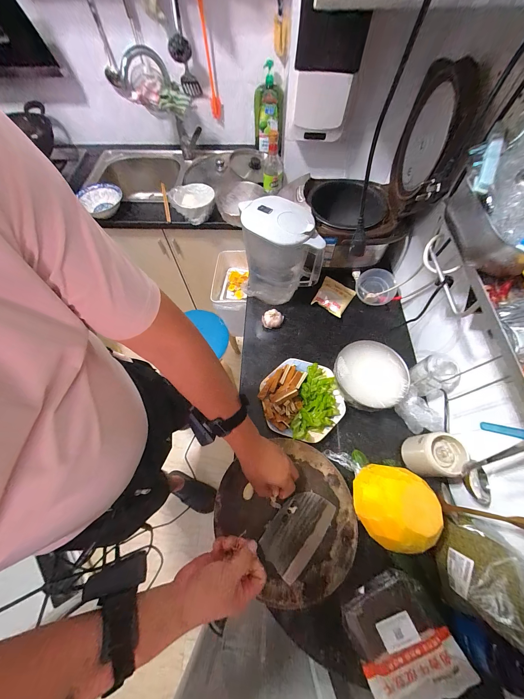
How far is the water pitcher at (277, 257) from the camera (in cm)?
67.6
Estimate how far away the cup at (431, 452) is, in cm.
51.8
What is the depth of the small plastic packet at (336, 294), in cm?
76.9
